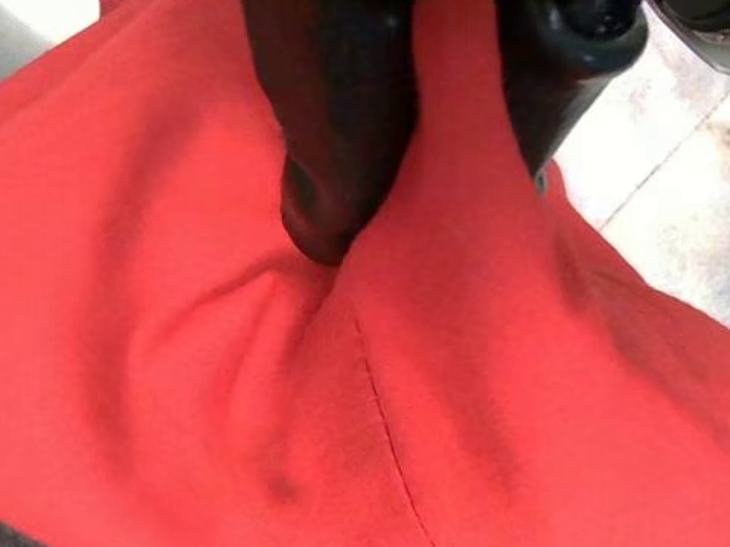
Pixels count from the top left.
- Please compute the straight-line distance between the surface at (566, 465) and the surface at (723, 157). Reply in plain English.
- I'd say 694 millimetres.
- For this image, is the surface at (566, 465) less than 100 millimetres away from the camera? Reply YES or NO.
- YES
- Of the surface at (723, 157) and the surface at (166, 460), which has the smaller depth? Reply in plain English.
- The surface at (166, 460) is closest.
